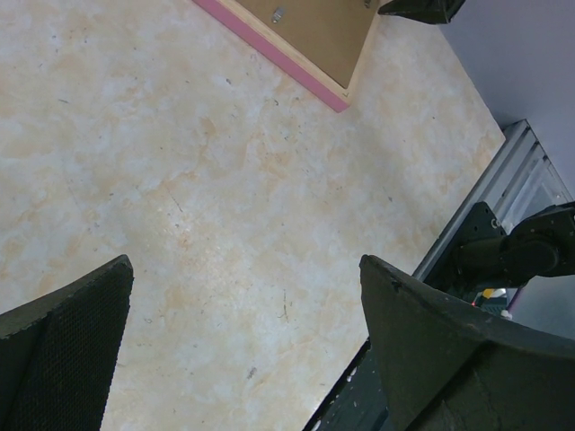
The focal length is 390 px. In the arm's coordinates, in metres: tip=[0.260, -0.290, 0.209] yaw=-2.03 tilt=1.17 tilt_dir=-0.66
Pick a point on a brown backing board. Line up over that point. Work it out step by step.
Brown backing board: pixel (322, 26)
Spot straight below the gripper: (142, 291)
Gap right in the image ≈ 0.176 m
Gap up in the image ≈ 0.301 m
Image right, in the arm's axes = (cos(yaw), sin(yaw)) = (cos(-2.03), sin(-2.03)) = (-0.443, -0.896)
Image up, in the arm's axes = (-sin(yaw), cos(yaw)) = (0.896, -0.443)
Move = gap right * image right + gap up * image up = 0.176 * (-0.443, -0.896) + 0.301 * (0.896, -0.443) = (0.192, -0.291) m
Goal = tip + move = (0.260, -0.290) + (0.192, -0.291) = (0.452, -0.581) m
Length of the move = sqrt(0.192^2 + (-0.291)^2) = 0.349 m
Lined up before moving (within 0.02 m)? 0.349 >= 0.02, so no
